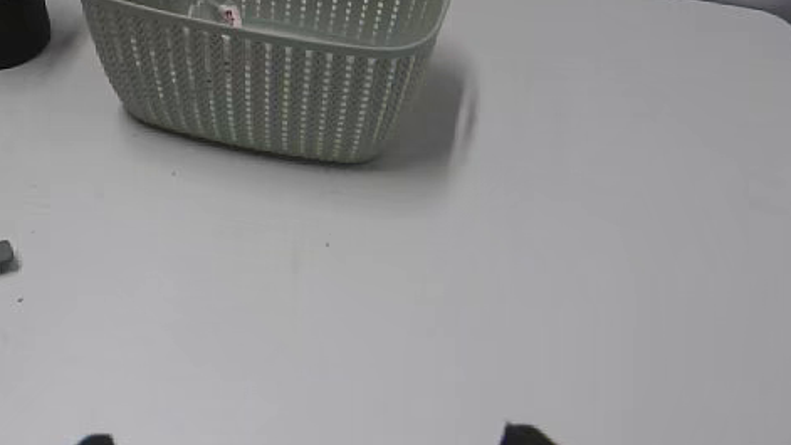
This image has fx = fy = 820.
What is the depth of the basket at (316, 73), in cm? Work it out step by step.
True span ~ 18.8 cm
Opposite edges: (99, 57), (429, 57)
Span in pixels = 429 - 99 = 330 px
Depth = focal length * true span / span in pixels = 820 * 18.8 / 330 = 46.7 cm
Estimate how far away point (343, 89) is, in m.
0.45
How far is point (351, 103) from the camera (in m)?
0.46
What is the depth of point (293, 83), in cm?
45.2
